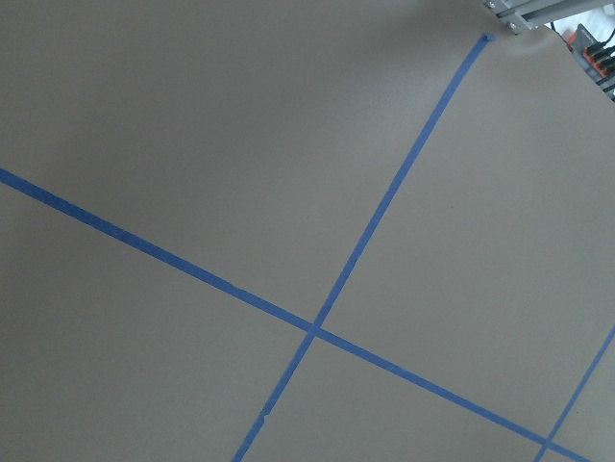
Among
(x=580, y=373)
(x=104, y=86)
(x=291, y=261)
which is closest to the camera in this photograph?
(x=104, y=86)

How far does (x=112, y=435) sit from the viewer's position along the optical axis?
1.358 feet

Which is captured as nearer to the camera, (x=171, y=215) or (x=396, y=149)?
(x=171, y=215)

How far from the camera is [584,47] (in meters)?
0.592

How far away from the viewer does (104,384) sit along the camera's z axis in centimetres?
40.3

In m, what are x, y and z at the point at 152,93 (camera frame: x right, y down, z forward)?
(-0.130, -0.116, 0.373)

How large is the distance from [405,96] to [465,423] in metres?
0.395

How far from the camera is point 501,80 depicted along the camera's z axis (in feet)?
1.555

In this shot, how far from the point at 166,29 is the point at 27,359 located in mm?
301

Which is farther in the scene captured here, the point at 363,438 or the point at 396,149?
the point at 363,438

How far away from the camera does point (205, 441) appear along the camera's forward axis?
44.4cm

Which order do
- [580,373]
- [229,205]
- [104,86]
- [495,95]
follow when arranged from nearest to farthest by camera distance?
[104,86] → [229,205] → [495,95] → [580,373]

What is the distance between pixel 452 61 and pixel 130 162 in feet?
1.069

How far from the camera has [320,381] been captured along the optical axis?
0.473 meters

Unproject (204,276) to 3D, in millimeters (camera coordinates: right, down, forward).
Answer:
(-96, 40, 415)

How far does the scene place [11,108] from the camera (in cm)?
34.4

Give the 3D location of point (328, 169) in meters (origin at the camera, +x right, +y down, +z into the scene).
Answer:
(0.020, -0.062, 0.433)

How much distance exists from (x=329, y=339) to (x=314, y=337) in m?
0.017

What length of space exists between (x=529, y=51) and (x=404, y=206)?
216 millimetres

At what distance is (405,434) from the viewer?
0.522m

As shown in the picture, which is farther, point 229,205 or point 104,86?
point 229,205

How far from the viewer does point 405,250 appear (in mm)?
477

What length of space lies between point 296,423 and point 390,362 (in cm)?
12.2
